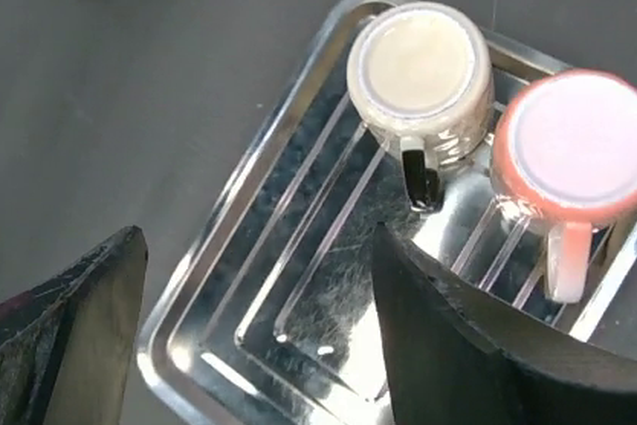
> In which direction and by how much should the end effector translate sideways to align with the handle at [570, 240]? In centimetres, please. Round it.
16 centimetres right.
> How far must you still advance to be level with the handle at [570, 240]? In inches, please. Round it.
3 inches.
